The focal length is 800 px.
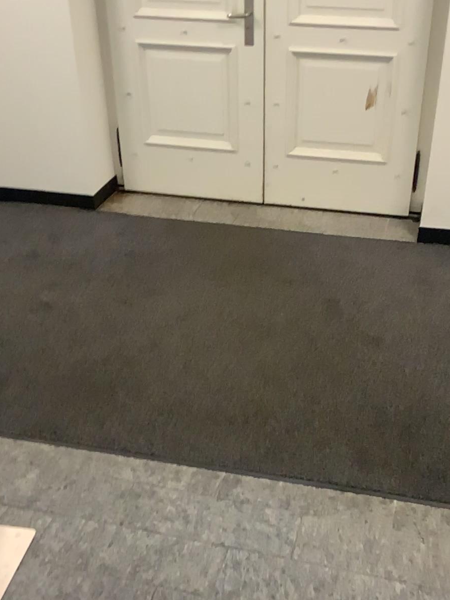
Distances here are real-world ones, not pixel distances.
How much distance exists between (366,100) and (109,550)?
9.25ft

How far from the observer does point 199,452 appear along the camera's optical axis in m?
2.95

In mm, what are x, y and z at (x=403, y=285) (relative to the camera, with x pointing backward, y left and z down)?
(-3975, -889, -72)

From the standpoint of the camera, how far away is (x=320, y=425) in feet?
10.0

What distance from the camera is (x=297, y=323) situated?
3696mm

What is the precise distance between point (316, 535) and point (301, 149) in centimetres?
256

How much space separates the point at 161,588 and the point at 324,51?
2.95 m

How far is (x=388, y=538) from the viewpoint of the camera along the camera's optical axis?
8.38ft

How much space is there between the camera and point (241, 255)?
170 inches

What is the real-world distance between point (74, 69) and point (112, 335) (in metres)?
1.64

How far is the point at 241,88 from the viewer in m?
4.50

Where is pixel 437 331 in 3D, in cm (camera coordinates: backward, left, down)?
(-360, -96, 14)

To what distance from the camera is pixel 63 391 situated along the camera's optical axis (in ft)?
10.7

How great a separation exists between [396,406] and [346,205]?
178 centimetres

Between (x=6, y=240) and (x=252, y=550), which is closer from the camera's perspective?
(x=252, y=550)

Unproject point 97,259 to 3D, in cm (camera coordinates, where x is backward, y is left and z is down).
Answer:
(-429, 67, -21)

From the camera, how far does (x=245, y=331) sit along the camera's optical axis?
3.65 m

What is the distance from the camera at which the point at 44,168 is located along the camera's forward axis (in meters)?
4.76

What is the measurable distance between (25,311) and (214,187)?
151 cm
